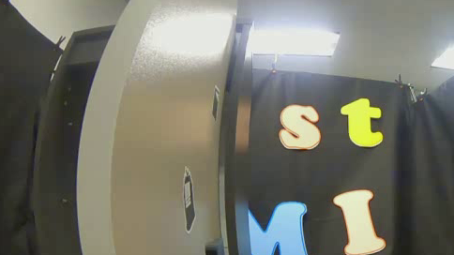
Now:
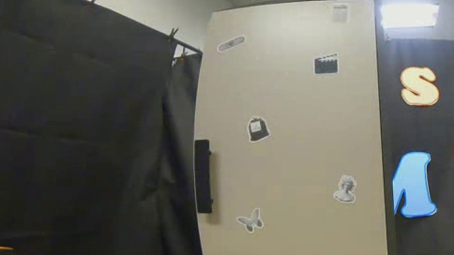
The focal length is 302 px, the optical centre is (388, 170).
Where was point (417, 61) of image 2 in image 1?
[301, 98]
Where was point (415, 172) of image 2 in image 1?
[289, 223]
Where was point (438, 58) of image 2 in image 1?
[324, 96]
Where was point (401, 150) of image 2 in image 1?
[275, 199]
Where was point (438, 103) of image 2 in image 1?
[319, 147]
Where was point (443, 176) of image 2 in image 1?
[320, 229]
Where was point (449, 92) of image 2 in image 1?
[332, 135]
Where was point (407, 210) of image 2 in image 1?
out of view
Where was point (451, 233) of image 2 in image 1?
out of view
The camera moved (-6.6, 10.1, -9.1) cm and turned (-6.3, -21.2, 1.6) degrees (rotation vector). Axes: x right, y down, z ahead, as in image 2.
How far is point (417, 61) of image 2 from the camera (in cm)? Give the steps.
Same point in image 1: (301, 98)
Lens distortion: too large to triangulate
Estimated depth ≈ 143.6 cm
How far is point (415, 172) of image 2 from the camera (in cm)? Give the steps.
Same point in image 1: (289, 223)
Lens distortion: too large to triangulate
Estimated depth ≈ 129.7 cm
